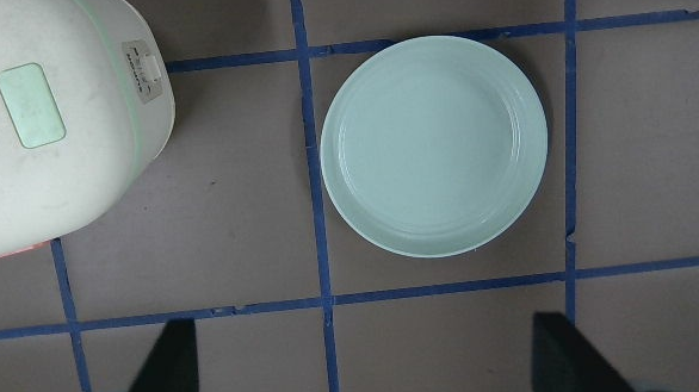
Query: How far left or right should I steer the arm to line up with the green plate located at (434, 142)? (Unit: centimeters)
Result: Probably 9.1 centimeters to the right.
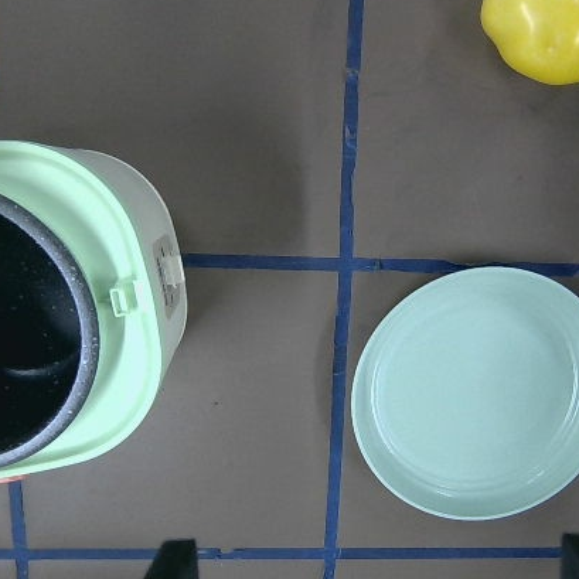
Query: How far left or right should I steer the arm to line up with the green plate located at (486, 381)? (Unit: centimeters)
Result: Probably 10.9 centimeters to the right.
